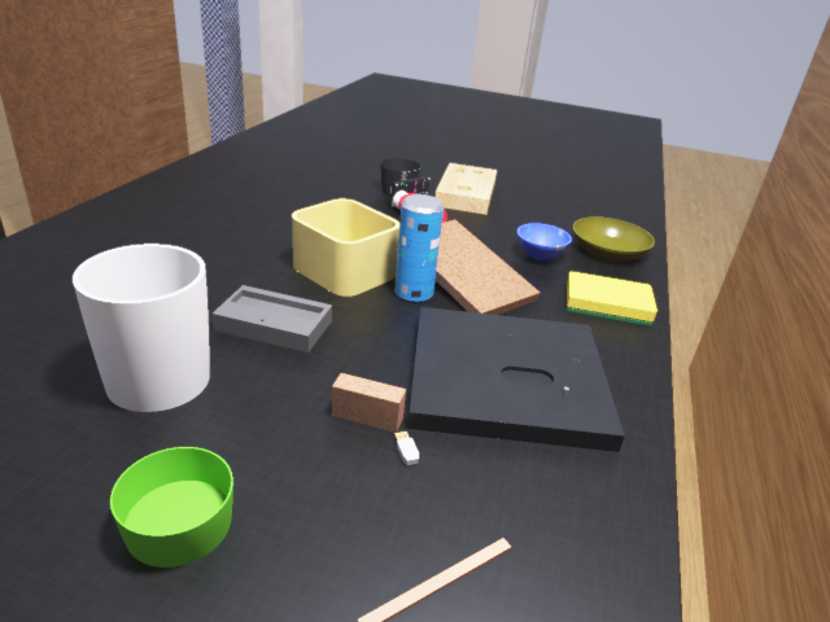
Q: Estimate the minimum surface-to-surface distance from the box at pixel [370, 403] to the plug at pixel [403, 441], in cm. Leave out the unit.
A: 0.6
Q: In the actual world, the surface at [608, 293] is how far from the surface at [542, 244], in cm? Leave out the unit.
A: 18.0
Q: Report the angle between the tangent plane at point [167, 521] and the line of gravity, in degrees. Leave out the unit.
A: 90
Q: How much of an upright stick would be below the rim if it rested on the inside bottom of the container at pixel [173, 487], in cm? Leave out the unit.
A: 3.5
